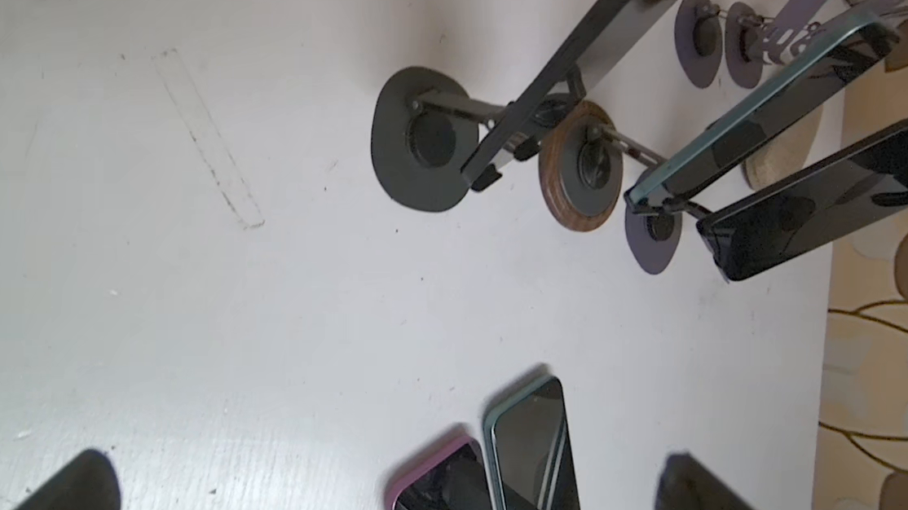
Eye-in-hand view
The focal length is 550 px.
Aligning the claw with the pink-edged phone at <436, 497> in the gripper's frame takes 2.9 centimetres to the right and 21.9 centimetres down.
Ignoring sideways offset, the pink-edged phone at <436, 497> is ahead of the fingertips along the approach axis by 14.6 centimetres.
